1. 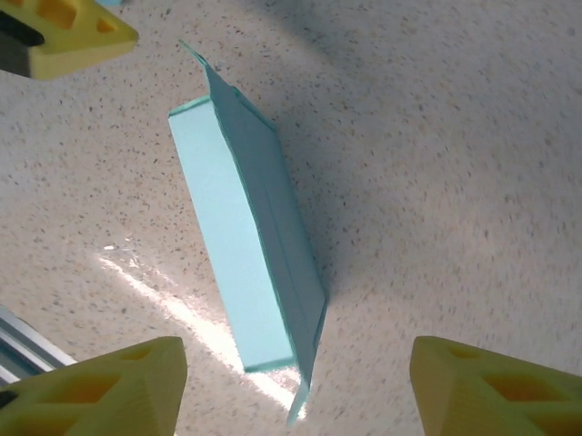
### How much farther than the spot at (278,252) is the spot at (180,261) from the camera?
11.2 cm.

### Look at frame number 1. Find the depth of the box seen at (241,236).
19.0 cm.

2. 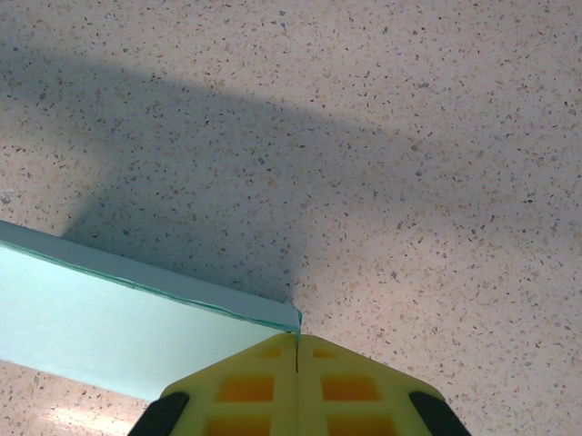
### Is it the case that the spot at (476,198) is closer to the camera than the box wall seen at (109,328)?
Nope.

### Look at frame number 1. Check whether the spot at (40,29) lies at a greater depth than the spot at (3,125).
Nope.

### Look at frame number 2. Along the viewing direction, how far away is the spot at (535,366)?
21.9 cm.

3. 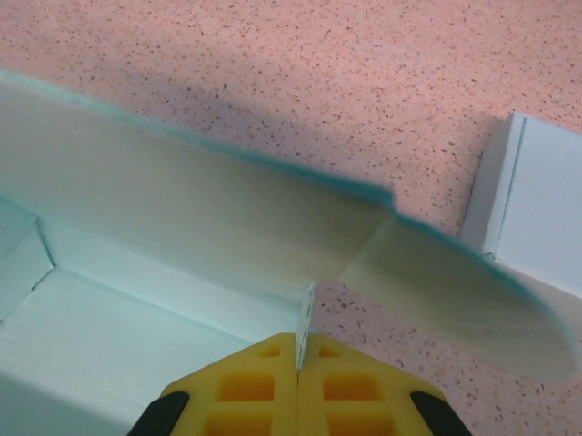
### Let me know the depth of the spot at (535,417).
18.2 cm.

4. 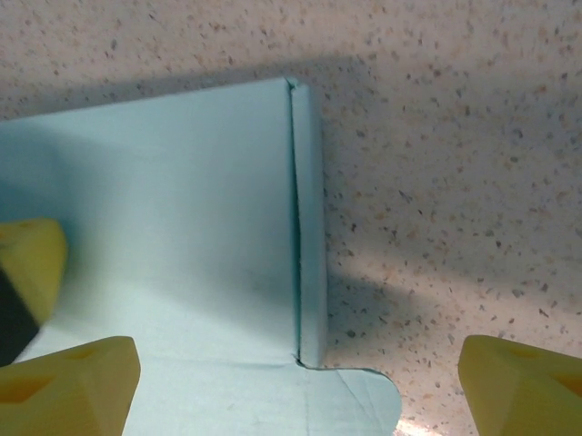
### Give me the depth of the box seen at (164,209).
14.0 cm.

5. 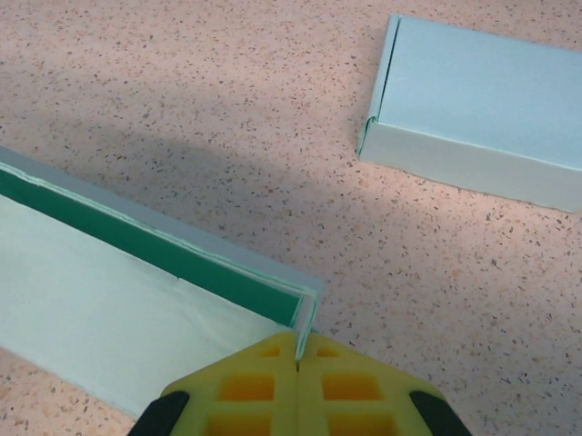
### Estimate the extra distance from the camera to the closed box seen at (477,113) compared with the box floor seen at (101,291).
8.9 cm.

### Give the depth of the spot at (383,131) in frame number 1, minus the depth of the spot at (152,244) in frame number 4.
14.0 cm.

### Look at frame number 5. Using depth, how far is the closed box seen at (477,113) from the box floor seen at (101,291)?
22.5 cm.

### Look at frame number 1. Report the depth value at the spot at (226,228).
19.1 cm.

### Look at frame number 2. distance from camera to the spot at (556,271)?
22.5 cm.

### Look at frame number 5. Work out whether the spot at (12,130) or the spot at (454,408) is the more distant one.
The spot at (12,130).

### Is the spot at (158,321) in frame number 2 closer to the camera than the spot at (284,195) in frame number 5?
Yep.

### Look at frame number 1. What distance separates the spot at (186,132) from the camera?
19.2 cm.

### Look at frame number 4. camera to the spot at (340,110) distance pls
16.3 cm.

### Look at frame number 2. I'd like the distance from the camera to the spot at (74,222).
22.7 cm.

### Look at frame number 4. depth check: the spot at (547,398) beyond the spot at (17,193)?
Nope.

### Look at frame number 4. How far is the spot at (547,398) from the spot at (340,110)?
13.2 cm.

